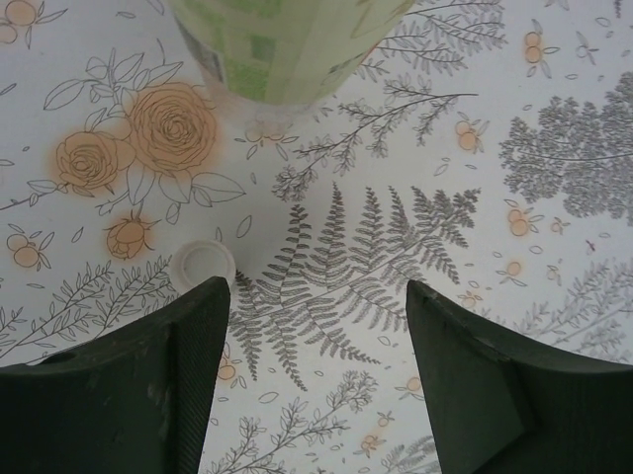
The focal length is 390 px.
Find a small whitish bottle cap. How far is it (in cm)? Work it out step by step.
Position in the image: (205, 265)
Edges: (169, 268), (235, 262)
Size in the image = √((235 − 169)² + (268 − 262)²) = 66 px
Physical size ≈ 3.2 cm
Distance = focal length × physical size / size in the image = 390 × 3.2 / 66 = 18.9 cm
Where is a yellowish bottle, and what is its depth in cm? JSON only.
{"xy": [288, 40], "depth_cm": 7.3}
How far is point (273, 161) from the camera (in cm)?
19.4
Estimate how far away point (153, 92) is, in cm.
18.0
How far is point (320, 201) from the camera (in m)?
0.201
